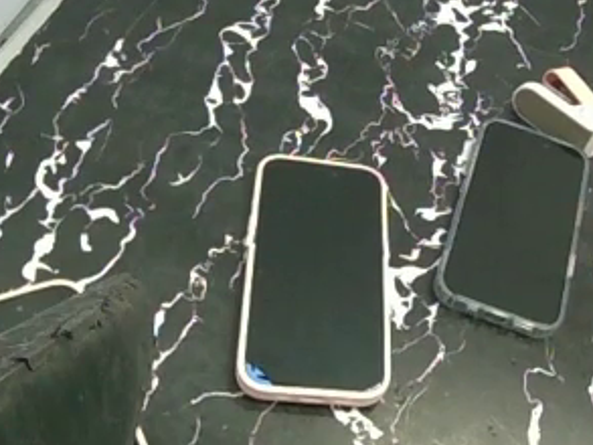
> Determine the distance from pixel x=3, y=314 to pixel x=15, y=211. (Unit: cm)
6.6 centimeters.
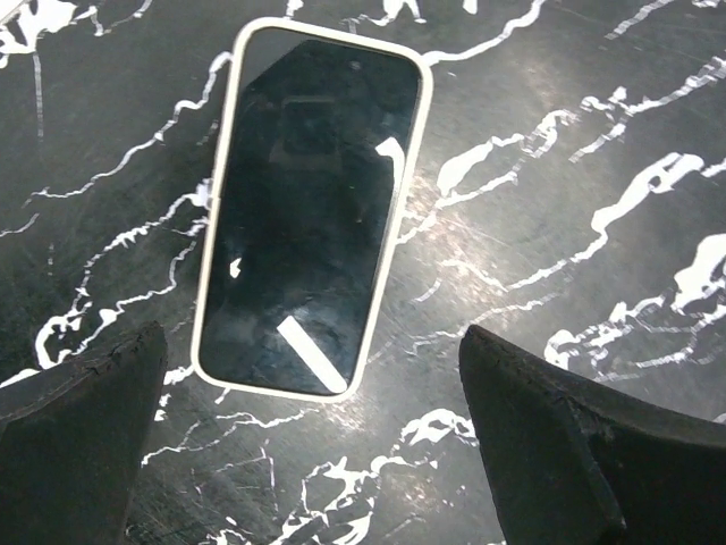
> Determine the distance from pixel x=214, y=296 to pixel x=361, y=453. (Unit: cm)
11.0 centimeters.
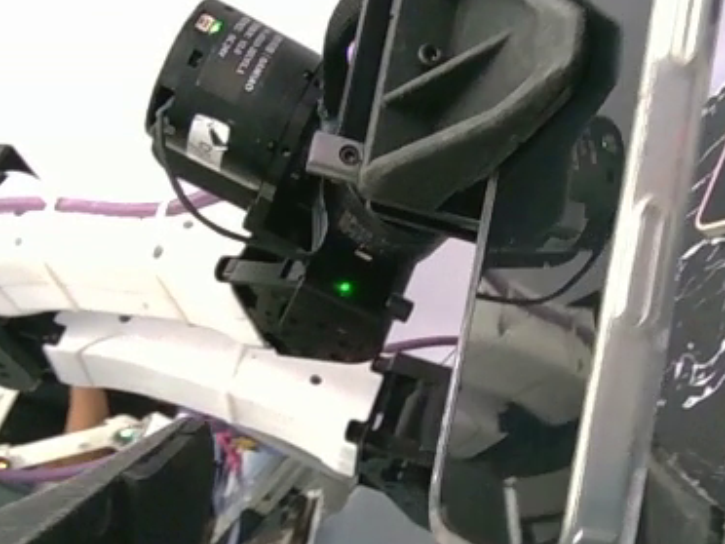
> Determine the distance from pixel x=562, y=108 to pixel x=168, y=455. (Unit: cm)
9.5 centimeters.
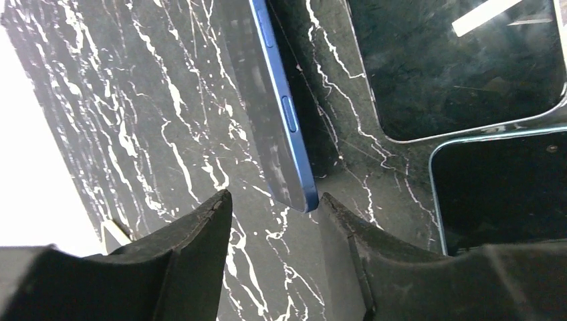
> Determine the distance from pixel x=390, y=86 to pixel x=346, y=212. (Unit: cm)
6.6 centimeters.
